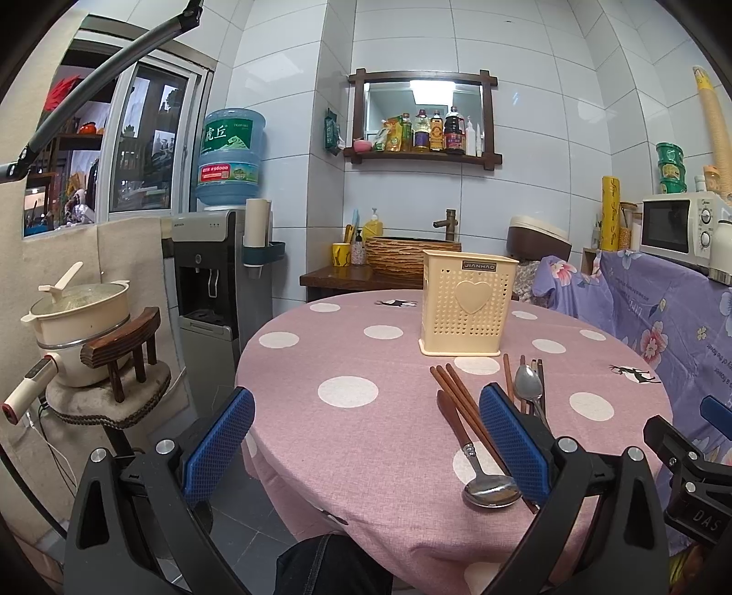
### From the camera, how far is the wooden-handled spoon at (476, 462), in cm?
20.6

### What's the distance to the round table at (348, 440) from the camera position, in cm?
24.0

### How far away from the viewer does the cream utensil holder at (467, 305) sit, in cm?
39.2

